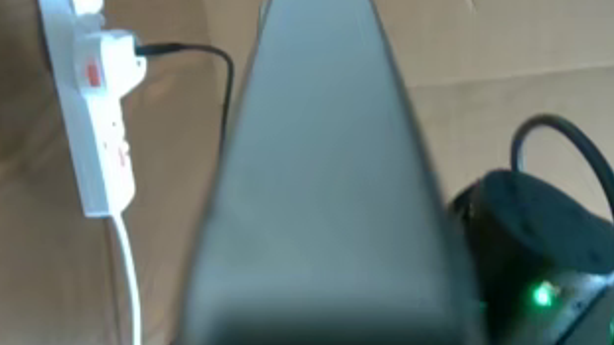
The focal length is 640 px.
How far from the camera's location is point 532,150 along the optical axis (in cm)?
88.9

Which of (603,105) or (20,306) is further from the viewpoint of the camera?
(603,105)

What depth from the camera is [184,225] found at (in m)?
0.766

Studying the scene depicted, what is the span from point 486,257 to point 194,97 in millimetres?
647

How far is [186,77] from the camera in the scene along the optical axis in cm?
80.3

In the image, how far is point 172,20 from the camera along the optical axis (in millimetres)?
767

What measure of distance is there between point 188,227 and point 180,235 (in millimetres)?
26

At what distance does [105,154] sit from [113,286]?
126mm

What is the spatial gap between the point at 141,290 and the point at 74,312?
0.125 m

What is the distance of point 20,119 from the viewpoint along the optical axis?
44.7 cm

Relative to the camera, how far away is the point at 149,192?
0.664 m

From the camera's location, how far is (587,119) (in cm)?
86.7

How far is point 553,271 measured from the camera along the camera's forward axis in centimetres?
22.6

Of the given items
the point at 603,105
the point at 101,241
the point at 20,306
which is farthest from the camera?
the point at 603,105

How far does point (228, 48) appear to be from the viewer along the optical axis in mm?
919

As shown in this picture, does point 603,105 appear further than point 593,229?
Yes

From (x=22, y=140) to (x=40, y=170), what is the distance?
30 mm

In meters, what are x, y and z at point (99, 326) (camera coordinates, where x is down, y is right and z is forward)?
(0.127, -0.173, 0.543)

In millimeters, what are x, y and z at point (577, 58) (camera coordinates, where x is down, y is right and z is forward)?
(-152, 358, 845)

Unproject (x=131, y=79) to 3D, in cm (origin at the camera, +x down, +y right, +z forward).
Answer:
(-7.3, -13.9, 49.9)

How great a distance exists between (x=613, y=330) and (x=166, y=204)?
1.788 ft

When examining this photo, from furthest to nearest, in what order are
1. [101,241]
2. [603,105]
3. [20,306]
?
[603,105], [101,241], [20,306]

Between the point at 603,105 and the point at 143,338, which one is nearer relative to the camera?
the point at 143,338
